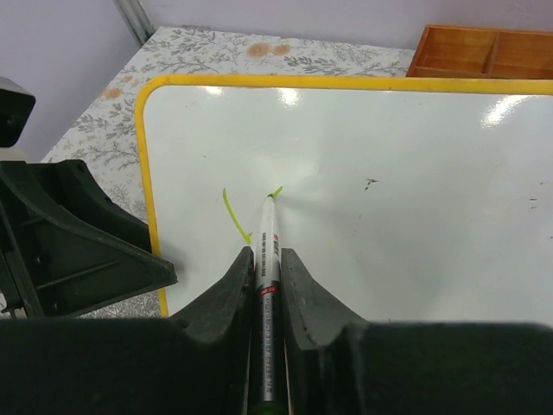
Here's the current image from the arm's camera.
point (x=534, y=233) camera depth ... 0.166 m.
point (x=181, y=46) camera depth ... 0.665 m.
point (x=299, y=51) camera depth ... 0.594 m.
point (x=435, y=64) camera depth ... 0.512 m.
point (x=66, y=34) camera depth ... 0.610 m.
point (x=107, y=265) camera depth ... 0.220 m.
